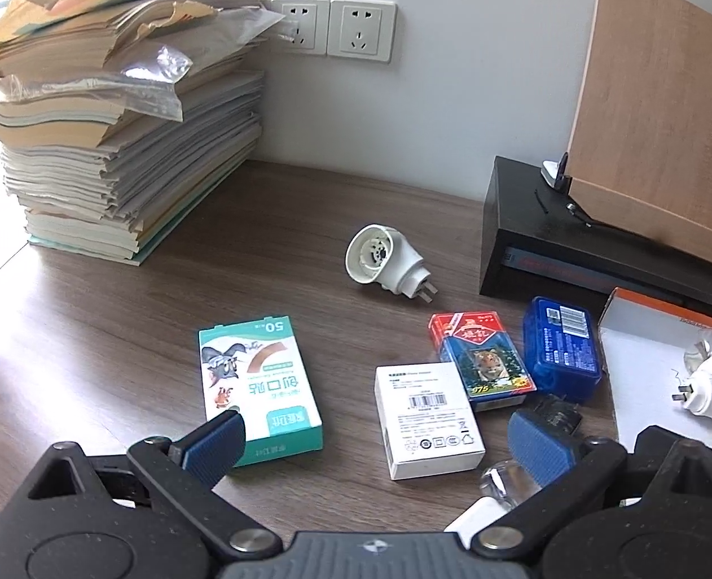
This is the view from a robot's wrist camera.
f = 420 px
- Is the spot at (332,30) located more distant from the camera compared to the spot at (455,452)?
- Yes
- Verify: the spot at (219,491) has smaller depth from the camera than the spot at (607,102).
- Yes
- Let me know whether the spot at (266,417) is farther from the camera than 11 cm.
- Yes
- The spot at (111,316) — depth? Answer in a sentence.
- It's about 34.2 cm away.
